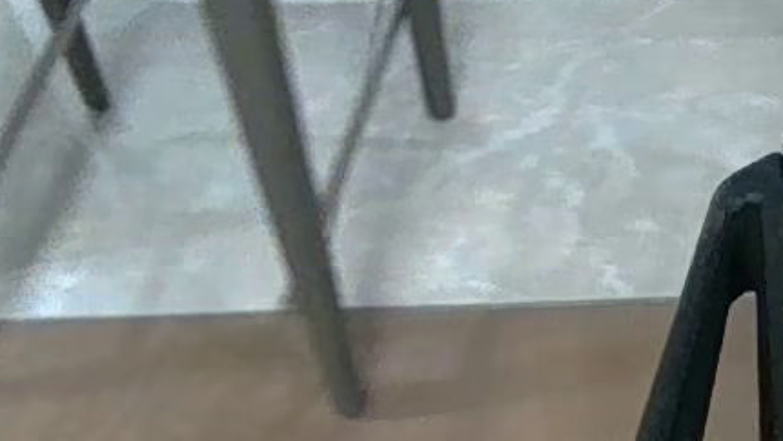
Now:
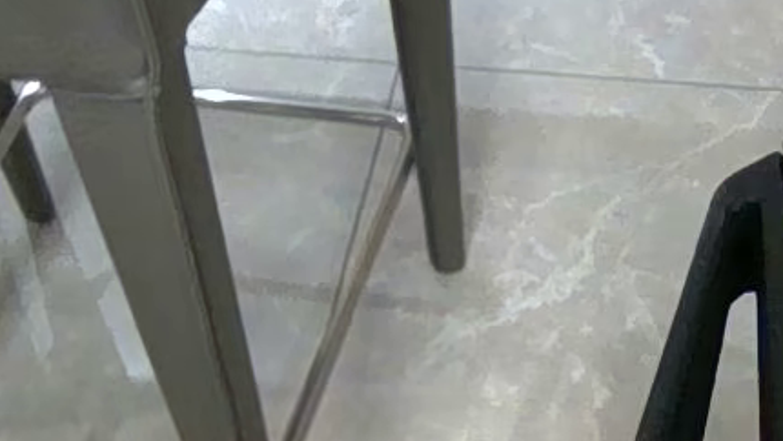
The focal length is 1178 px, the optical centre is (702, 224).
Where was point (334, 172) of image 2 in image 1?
[342, 50]
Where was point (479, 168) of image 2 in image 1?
[462, 43]
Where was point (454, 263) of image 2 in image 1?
[446, 111]
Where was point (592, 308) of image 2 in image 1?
[564, 135]
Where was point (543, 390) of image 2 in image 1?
[527, 196]
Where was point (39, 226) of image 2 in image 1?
[99, 113]
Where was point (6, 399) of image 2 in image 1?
[89, 233]
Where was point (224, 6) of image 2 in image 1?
out of view
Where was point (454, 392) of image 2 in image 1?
[454, 202]
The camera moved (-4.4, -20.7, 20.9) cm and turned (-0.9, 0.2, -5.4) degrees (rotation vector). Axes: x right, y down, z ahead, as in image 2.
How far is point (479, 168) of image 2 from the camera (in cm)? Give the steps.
In image 1: (462, 43)
Lens distortion: small
With the camera's turn undone = (462, 43) rotated by (0.9, -0.2, 5.4) degrees = (476, 2)
Shift in y = 2 − 168 = -166 px
Pixels from centre = 2 − 224 = -222 px
Depth = (focal length × move down − pixels from centre × move ahead) ÷ shift = (1178 × (-20.7) − (-222) × 20.9) ÷ (-166) = (-24384.6 − (-4639.8)) ÷ (-166) = -19744.8 ÷ (-166) = 118.9 cm
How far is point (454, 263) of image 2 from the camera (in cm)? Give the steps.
In image 1: (446, 111)
Lens distortion: small
With the camera's turn undone = (446, 111) rotated by (0.9, -0.2, 5.4) degrees = (454, 68)
Shift in y = 68 − 263 = -195 px
Pixels from centre = 68 − 224 = -156 px
Depth = (focal length × move down − pixels from centre × move ahead) ÷ shift = (1178 × (-20.7) − (-156) × 20.9) ÷ (-195) = (-24384.6 − (-3260.4)) ÷ (-195) = -21124.2 ÷ (-195) = 108.3 cm
